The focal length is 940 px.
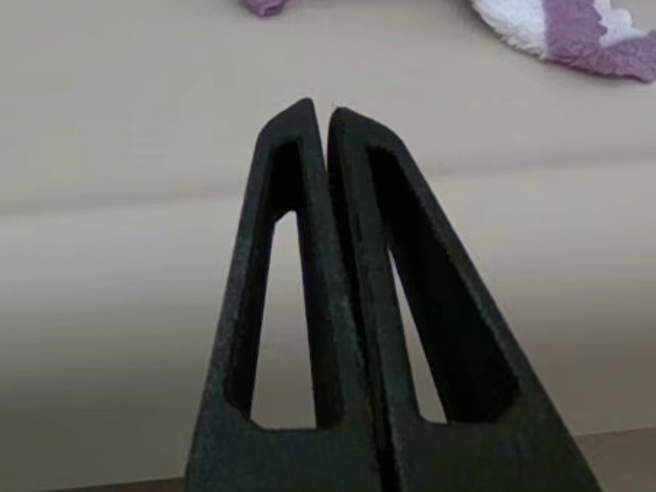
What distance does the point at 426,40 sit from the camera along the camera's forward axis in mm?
274

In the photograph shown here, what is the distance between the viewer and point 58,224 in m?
0.22

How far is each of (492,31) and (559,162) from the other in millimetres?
58

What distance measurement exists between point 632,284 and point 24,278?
0.14m

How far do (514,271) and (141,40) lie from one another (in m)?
0.13

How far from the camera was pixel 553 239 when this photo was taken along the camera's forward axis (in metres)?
0.23

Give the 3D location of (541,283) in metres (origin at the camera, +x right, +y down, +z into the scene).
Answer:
(0.050, 0.008, 0.226)

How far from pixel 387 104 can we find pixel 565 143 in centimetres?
4.8

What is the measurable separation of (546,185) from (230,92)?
90 mm

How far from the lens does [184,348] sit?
8.68 inches

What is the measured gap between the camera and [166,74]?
0.871ft

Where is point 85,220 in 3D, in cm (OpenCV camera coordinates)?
(-5.9, -0.6, 22.1)

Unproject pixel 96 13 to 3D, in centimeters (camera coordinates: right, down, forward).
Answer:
(-7.3, -7.3, 28.6)

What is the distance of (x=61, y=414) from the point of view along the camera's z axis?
0.751ft

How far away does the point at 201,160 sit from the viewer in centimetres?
24.1

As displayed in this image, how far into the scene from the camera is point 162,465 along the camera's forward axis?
0.814ft

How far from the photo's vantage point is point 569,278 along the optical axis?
22.7 cm
